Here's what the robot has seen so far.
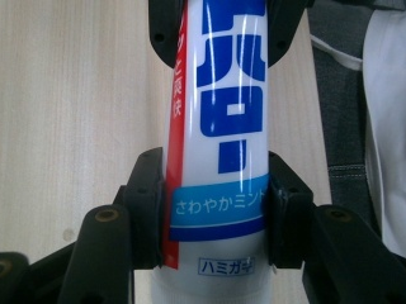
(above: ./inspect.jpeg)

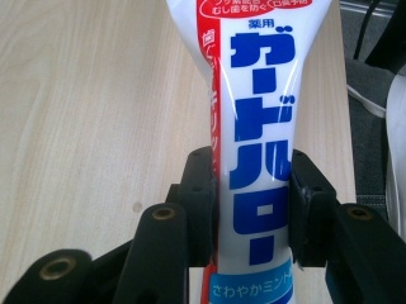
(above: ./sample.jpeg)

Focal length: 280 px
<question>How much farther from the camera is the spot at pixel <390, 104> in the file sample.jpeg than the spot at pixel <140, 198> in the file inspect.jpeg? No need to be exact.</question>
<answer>21 cm</answer>
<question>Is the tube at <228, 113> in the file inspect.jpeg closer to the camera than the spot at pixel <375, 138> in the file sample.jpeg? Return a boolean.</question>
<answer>True</answer>
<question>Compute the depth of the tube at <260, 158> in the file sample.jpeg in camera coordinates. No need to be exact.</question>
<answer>8 cm</answer>
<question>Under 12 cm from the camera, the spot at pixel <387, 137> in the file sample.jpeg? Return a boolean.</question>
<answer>False</answer>
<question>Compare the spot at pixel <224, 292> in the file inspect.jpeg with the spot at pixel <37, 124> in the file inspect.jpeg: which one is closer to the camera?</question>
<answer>The spot at pixel <224, 292> in the file inspect.jpeg</answer>
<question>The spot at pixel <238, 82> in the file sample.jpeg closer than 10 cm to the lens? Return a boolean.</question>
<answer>True</answer>
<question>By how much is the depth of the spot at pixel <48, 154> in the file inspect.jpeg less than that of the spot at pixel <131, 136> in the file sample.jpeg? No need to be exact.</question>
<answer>4 cm</answer>
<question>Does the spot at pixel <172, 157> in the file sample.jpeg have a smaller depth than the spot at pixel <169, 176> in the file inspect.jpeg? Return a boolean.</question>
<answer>False</answer>
